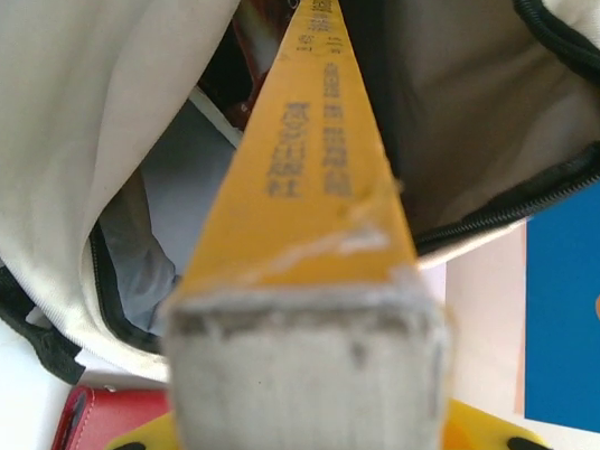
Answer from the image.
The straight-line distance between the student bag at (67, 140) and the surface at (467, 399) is 76.5 centimeters.
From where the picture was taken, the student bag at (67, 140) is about 21.7 centimeters away.
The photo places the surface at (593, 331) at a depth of 67.1 centimeters.
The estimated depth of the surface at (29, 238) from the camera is 20.5 centimeters.
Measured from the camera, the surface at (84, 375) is 24.6 centimeters away.
